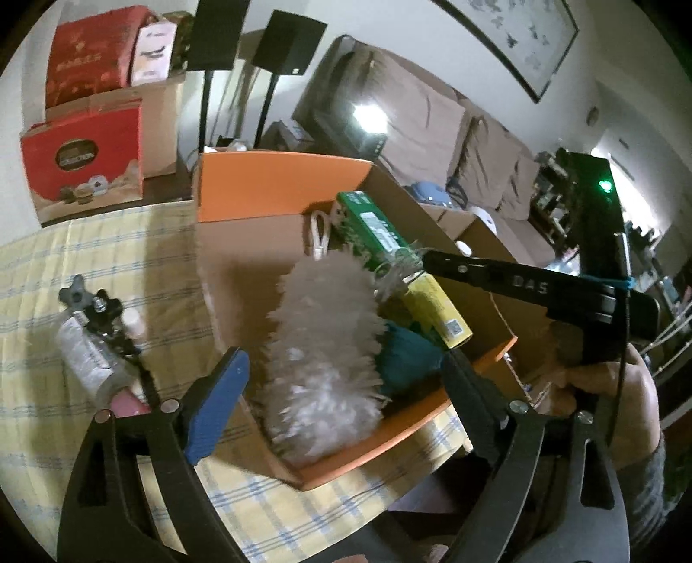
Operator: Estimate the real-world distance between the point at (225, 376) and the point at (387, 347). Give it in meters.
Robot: Around 0.162 m, point to point.
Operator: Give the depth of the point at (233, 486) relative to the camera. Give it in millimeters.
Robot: That's 142 mm.
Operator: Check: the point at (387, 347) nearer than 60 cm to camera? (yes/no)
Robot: Yes.
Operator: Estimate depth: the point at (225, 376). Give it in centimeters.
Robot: 8.8 cm or so.
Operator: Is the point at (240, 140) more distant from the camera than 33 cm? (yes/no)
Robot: Yes.
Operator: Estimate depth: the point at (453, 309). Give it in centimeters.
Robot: Approximately 26.2 cm.
